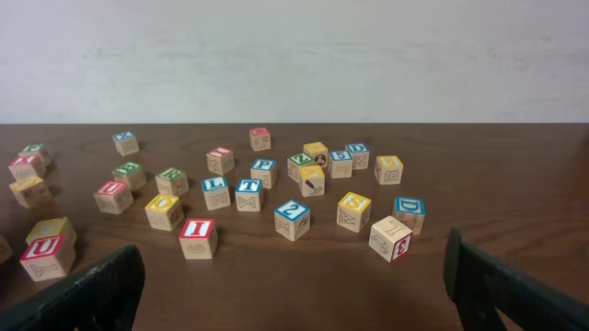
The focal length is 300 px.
What's the distance to the yellow-faced cube near 352,217 from the camera position? Round it.
34 centimeters
How wide do my fingers need to spread to hold the yellow-faced cube near 352,217? Round it.
4 centimeters
